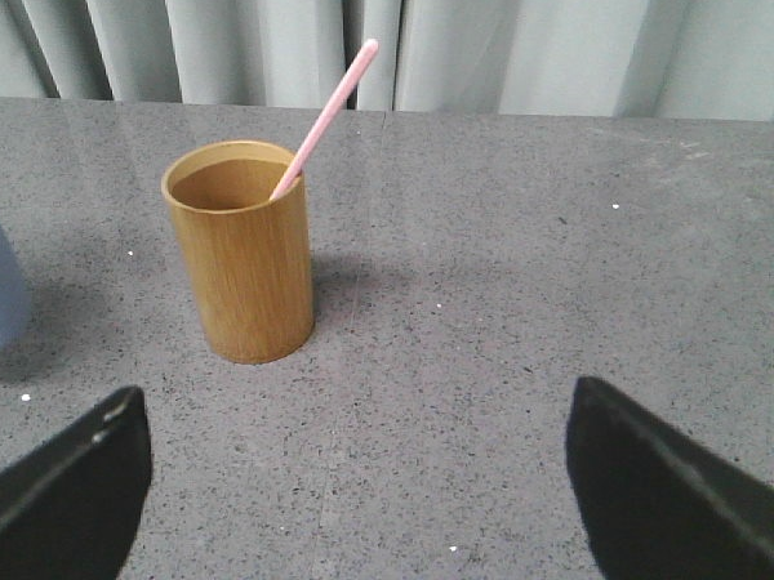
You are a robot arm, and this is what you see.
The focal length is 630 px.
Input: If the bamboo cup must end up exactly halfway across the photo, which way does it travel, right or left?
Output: right
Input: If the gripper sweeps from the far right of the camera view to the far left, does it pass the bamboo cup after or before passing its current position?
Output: after
